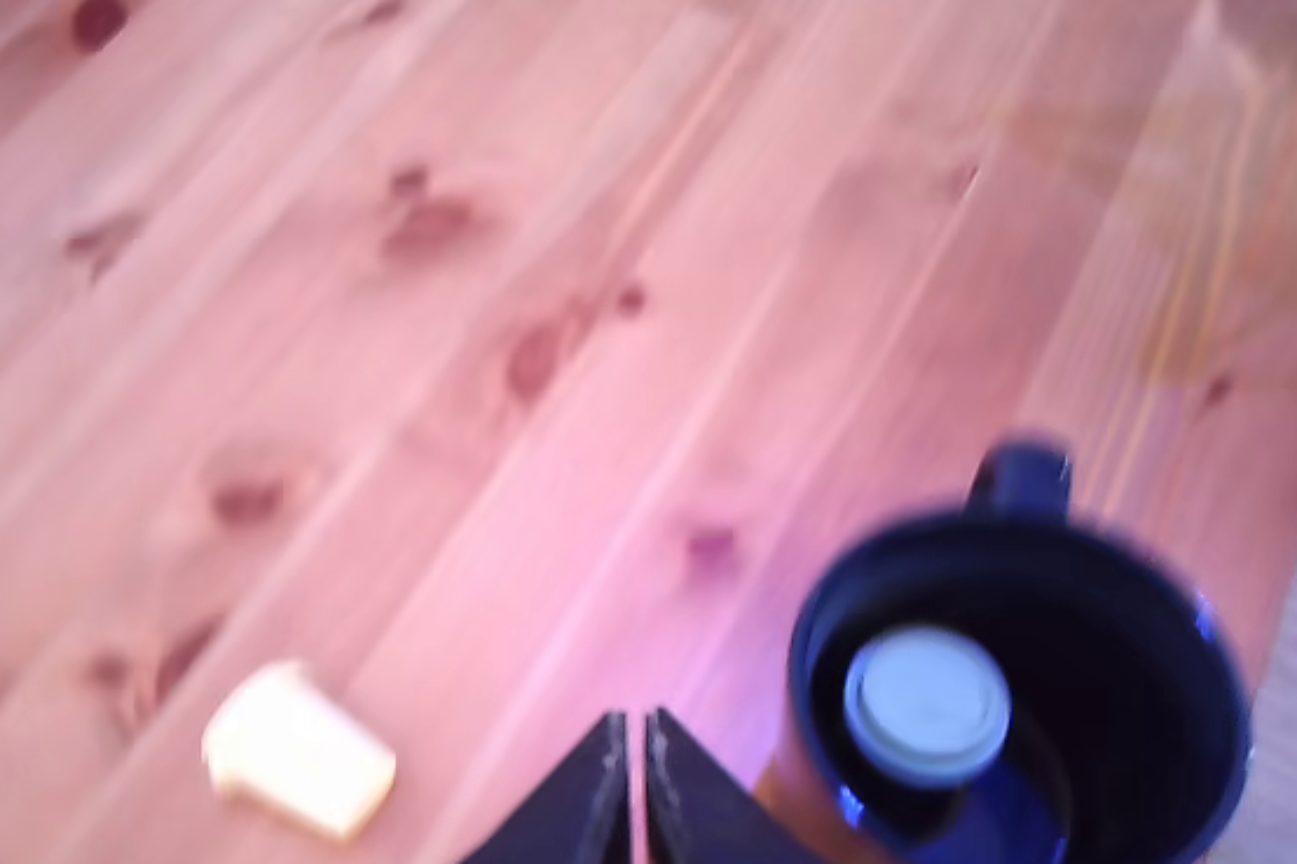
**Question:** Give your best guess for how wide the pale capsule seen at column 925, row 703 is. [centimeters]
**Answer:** 3.6 centimeters

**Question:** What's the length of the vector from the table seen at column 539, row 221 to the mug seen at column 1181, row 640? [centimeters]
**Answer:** 26.6 centimeters

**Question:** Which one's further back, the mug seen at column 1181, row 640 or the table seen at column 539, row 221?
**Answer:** The table

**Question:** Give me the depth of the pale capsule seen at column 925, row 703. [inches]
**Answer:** 9.5 inches

